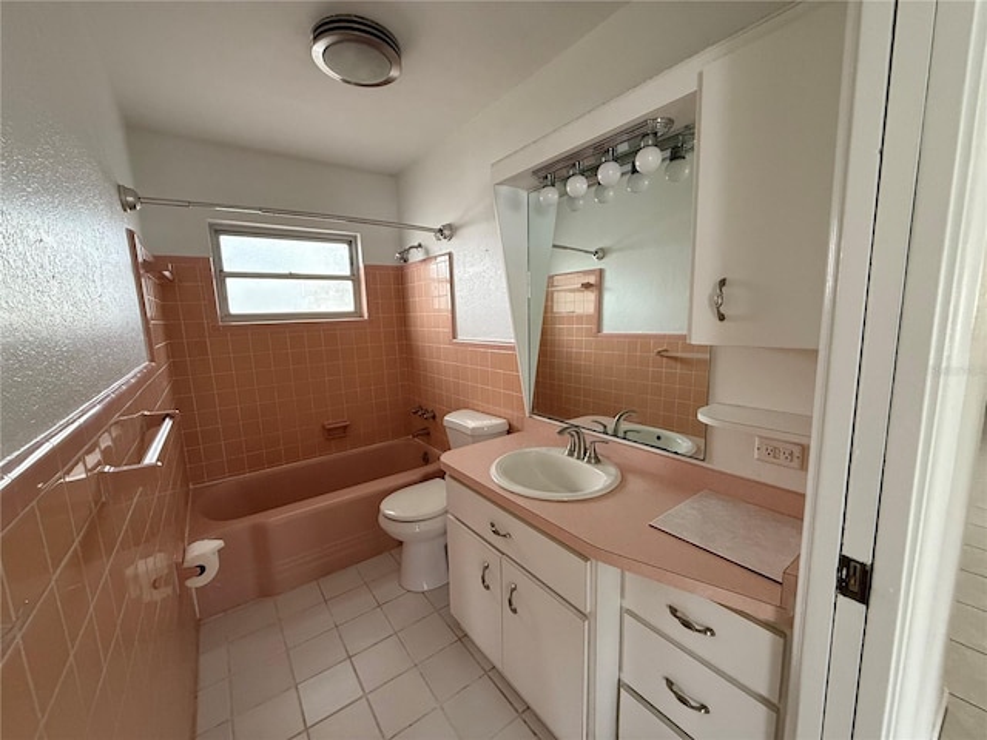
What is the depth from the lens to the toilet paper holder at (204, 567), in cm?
163.9
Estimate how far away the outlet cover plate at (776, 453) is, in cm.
112.5
